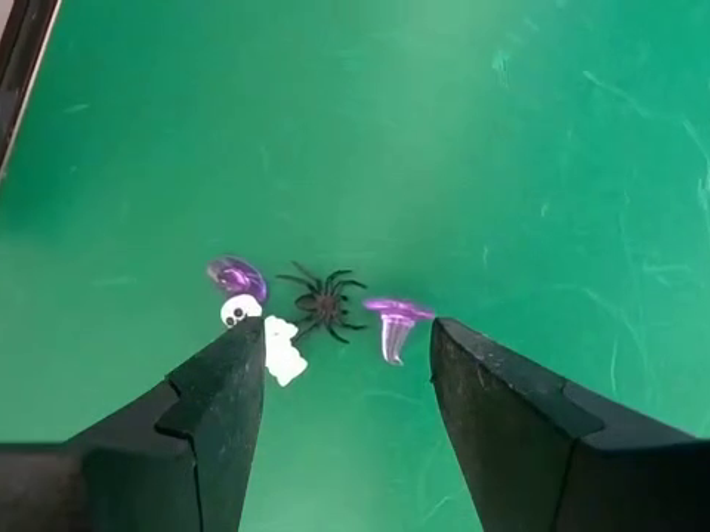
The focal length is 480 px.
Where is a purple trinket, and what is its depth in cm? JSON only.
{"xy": [235, 275], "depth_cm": 17.7}
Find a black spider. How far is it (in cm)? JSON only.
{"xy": [321, 302], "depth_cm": 17.2}
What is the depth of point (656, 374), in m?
0.156
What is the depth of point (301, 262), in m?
0.175
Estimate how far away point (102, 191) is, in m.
0.189
